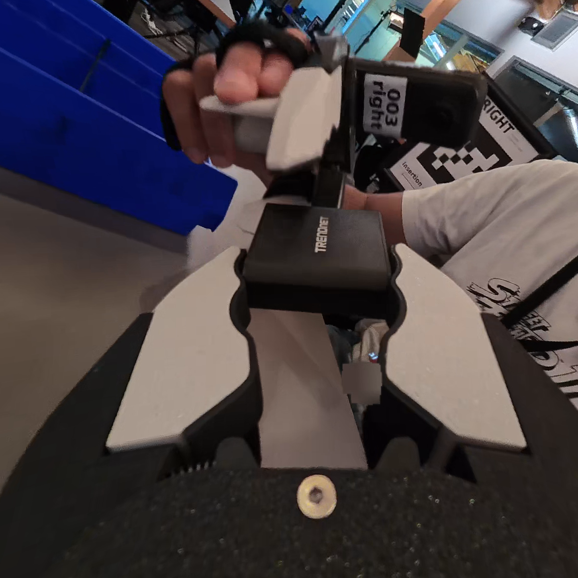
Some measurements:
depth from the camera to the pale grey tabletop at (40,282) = 256 mm
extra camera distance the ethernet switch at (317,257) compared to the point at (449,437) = 53 mm
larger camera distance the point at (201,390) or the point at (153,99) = the point at (153,99)
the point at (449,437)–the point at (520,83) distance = 5385 mm
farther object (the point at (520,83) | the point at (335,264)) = the point at (520,83)
